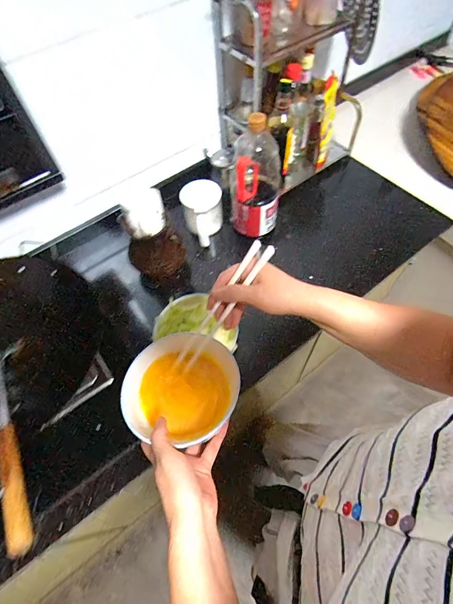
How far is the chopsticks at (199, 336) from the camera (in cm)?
43.6
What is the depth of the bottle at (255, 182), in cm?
75.3
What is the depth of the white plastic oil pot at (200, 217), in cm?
84.0
